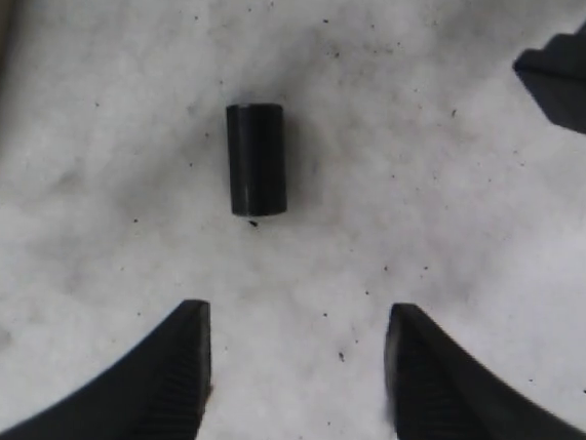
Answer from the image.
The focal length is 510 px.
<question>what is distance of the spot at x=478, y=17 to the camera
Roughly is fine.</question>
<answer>around 16 centimeters</answer>
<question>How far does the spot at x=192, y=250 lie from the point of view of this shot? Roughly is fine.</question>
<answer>around 16 centimeters</answer>
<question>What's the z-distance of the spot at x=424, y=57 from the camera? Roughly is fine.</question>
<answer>around 16 centimeters</answer>
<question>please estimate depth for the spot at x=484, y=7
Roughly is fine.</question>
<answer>around 16 centimeters</answer>
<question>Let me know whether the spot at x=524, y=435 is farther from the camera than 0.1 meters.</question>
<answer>no</answer>
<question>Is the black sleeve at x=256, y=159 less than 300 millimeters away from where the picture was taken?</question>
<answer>yes</answer>
